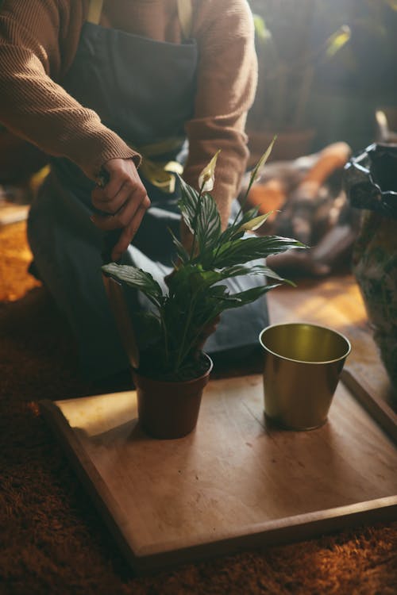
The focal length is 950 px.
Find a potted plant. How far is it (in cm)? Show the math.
Position in the image: (193, 303)
Endpoints: (148, 431), (271, 143)
Apparent size = sqrt((271 - 148)**2 + (431 - 143)**2) = 313 px
True size ~ 43.0 cm
Depth = focal length * true size / apparent size = 950 * 43.0 / 313 = 130.5 cm
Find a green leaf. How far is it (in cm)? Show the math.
Position in the image: (252, 249)
Endpoints: (214, 259), (300, 242)
Apparent size = sqrt((300 - 214)**2 + (259 - 242)**2) = 88 px
True size ~ 11.7 cm
Depth = focal length * true size / apparent size = 950 * 11.7 / 88 = 126.3 cm
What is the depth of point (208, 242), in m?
1.297
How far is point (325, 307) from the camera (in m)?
1.960
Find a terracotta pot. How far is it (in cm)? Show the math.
Position in the image: (169, 404)
Endpoints: (139, 420), (209, 378)
Apparent size = sqrt((209 - 139)**2 + (420 - 378)**2) = 82 px
True size ~ 11.4 cm
Depth = focal length * true size / apparent size = 950 * 11.4 / 82 = 132.1 cm
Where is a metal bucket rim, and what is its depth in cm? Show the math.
Position in the image: (310, 325)
Endpoints: (259, 335), (351, 349)
Apparent size = sqrt((351 - 259)**2 + (349 - 335)**2) = 93 px
True size ~ 13.7 cm
Depth = focal length * true size / apparent size = 950 * 13.7 / 93 = 139.9 cm
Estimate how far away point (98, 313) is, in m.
1.557
